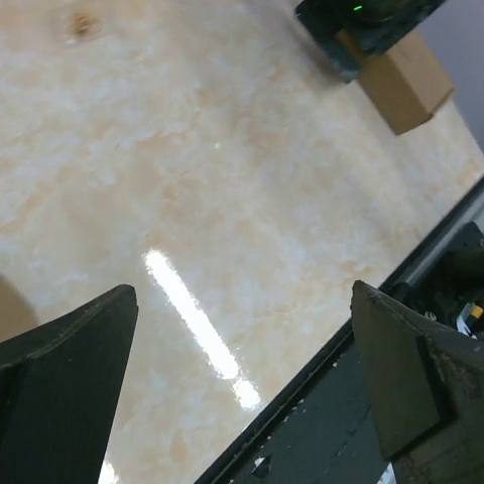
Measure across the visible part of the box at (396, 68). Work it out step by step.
True size ~ 10.5 cm
Edge pixels: (364, 90), (428, 47)
Apparent size = sqrt((428 - 364)**2 + (90 - 47)**2) = 77 px
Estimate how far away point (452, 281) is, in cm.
49.0
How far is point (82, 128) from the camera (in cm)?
33.2
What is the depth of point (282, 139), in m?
0.436
